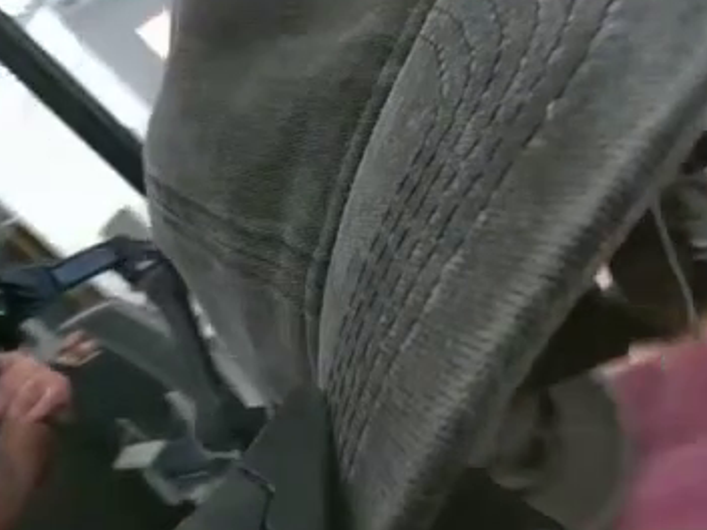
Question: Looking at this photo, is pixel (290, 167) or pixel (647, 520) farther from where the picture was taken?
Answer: Pixel (647, 520).

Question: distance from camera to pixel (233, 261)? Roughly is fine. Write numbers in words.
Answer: Fifteen centimetres.

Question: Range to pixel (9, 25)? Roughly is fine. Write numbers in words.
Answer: Sixty-two centimetres.

